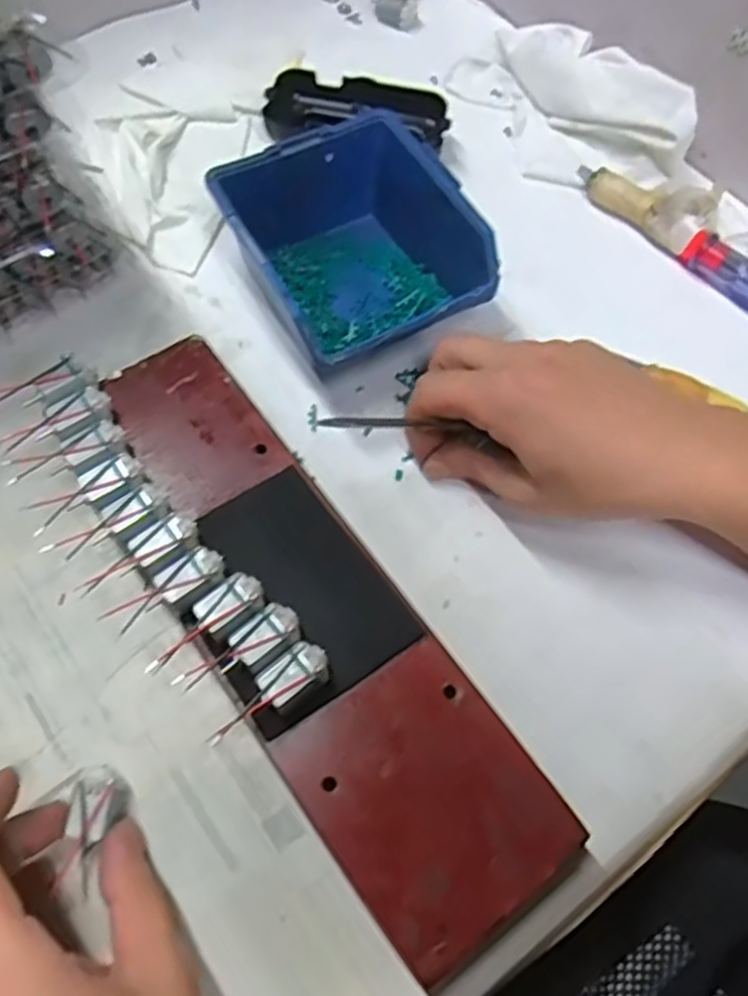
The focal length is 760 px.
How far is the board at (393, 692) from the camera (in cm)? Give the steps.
Edge pixels: (109, 379), (514, 923)
Real size ~ 29.5 cm
Apparent size = sqrt((514 - 109)**2 + (923 - 379)**2) = 678 px
Distance from the camera = focal length * real size / apparent size = 760 * 29.5 / 678 = 33.1 cm
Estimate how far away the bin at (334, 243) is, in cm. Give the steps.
Edge pixels: (256, 280), (459, 186)
Real size ~ 11.9 cm
Apparent size = sqrt((459 - 256)**2 + (280 - 186)**2) = 224 px
Distance from the camera = focal length * real size / apparent size = 760 * 11.9 / 224 = 40.4 cm
